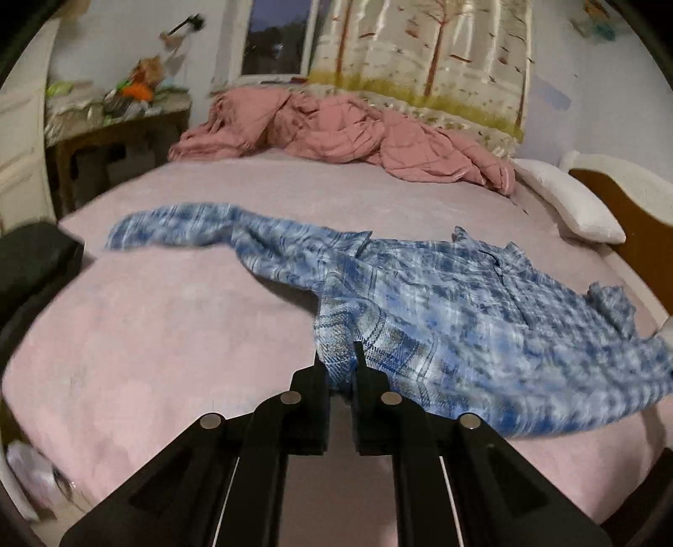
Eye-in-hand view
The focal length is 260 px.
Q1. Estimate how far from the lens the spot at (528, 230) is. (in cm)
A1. 69.1 centimetres.

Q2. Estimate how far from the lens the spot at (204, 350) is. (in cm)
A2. 20.4 centimetres.

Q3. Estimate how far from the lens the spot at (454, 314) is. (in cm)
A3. 26.4 centimetres.

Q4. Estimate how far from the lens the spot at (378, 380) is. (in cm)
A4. 8.7 centimetres.

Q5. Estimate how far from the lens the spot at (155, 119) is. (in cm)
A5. 90.2 centimetres.

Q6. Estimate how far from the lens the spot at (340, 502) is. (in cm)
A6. 12.3 centimetres.

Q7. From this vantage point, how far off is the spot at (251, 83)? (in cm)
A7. 111.5 centimetres.

